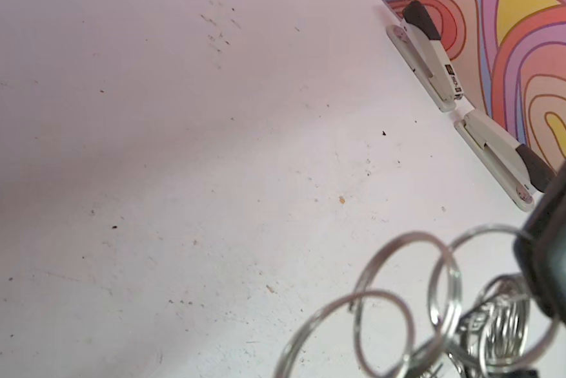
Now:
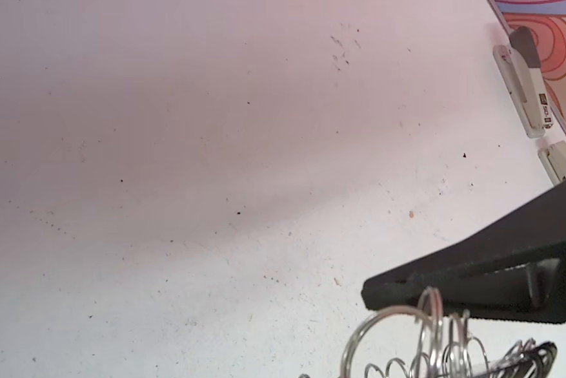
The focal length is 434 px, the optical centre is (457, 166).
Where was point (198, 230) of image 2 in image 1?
[54, 258]
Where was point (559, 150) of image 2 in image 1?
[476, 118]
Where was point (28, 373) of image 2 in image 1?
out of view
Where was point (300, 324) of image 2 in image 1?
[234, 350]
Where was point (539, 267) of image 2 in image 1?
moved
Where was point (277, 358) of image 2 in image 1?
out of view
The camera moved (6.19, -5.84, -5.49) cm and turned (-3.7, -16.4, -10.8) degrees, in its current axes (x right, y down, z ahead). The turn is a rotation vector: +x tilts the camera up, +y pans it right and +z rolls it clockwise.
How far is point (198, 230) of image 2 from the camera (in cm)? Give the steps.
Same point in image 1: (54, 258)
Lens distortion: small, but non-square pixels can throw off triangulation
Estimated depth: about 38.2 cm
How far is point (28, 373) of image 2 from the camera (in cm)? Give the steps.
Same point in image 1: out of view, so can't triangulate
Estimated depth: about 29.6 cm
